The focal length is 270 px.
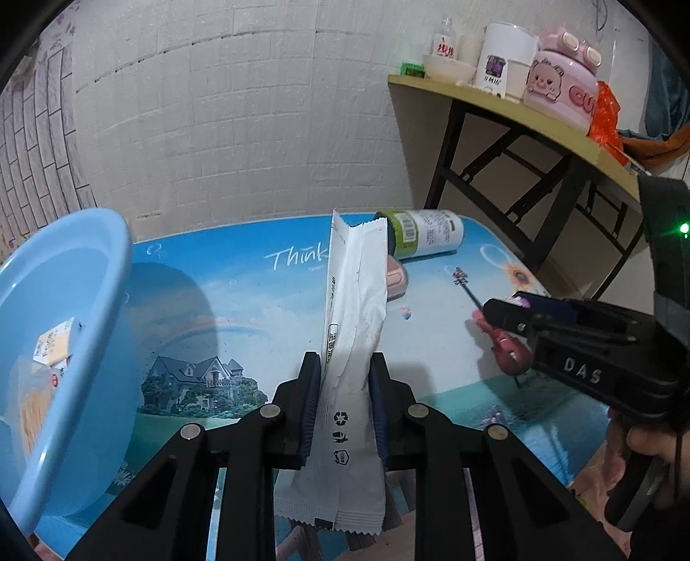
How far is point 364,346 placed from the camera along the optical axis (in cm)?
11.9

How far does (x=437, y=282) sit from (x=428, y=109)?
0.652 meters

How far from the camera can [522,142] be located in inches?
18.90

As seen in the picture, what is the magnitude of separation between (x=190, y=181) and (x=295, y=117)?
338mm

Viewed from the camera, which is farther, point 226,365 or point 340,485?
point 226,365

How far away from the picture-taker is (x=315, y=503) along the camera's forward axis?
0.082 metres

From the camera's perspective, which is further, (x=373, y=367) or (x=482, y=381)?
(x=482, y=381)

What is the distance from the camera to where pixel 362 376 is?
11.0 cm

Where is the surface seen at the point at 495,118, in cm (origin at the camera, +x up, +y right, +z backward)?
(45.6, 39.6, -49.8)

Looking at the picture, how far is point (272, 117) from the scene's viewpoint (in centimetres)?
55.0

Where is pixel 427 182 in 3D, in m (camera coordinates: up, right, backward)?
(0.368, 0.278, -0.803)

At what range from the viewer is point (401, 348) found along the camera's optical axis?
0.623 feet

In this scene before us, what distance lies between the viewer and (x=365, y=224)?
0.164 metres

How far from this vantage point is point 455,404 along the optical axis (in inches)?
6.26

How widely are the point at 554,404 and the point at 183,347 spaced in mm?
302

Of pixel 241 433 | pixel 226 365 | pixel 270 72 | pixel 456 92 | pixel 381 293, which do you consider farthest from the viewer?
pixel 270 72

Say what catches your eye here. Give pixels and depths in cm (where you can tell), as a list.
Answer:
- light blue basin (92, 414)
- yellow-topped side table (518, 112): 22.5 cm
- long white sachet (352, 328): 12.7 cm

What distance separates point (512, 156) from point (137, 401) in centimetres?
76.7
